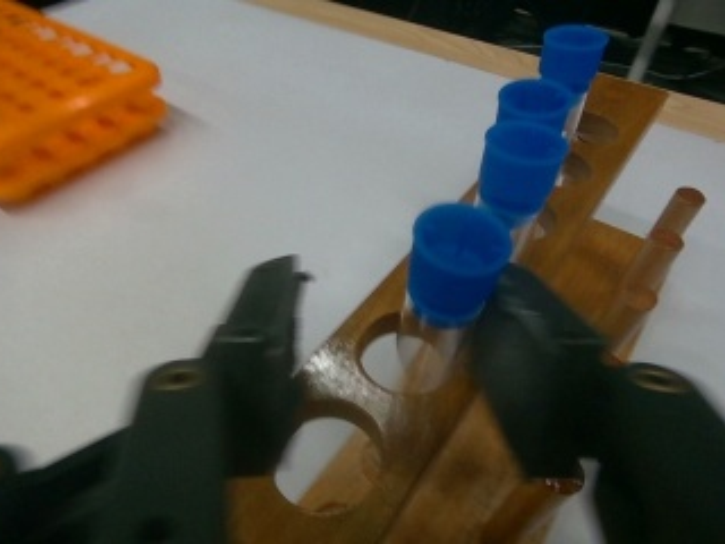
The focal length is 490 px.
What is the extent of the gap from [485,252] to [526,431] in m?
0.028

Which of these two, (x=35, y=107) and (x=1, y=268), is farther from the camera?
(x=35, y=107)

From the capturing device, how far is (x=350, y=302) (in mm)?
233

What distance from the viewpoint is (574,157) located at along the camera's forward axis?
0.548 ft

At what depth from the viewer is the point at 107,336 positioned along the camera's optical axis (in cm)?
21.8

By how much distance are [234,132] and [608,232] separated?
9.39 inches

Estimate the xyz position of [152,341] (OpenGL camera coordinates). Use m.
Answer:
(-0.094, -0.031, -0.216)

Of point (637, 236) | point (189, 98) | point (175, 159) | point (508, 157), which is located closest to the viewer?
point (508, 157)

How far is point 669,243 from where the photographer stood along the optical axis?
159 millimetres

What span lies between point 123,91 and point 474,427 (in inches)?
11.42

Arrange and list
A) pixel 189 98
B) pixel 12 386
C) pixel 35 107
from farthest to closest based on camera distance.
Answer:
pixel 189 98 → pixel 35 107 → pixel 12 386

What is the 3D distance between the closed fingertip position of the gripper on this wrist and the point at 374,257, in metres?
0.142

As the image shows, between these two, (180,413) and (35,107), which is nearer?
(180,413)

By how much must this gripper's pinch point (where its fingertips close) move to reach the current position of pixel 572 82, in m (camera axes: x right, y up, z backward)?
(0.055, 0.059, -0.026)

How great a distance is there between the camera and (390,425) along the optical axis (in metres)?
0.102

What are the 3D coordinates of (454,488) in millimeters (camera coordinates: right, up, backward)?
(18, -43, -98)

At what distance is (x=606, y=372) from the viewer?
0.070m

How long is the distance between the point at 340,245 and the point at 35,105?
0.633ft

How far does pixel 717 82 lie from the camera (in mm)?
1641

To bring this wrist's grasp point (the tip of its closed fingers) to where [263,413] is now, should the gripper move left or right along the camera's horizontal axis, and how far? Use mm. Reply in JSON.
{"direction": "left", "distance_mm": 18}

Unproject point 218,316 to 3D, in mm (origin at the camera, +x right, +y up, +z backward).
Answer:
(-67, -21, -226)

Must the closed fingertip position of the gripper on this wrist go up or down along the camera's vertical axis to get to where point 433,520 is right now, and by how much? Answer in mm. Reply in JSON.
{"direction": "down", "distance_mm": 41}

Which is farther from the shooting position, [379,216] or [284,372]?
[379,216]

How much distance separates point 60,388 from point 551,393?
0.667 ft

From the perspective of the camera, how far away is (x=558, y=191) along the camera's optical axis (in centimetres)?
15.5

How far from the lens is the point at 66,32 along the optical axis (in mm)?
335

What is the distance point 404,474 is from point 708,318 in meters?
0.199
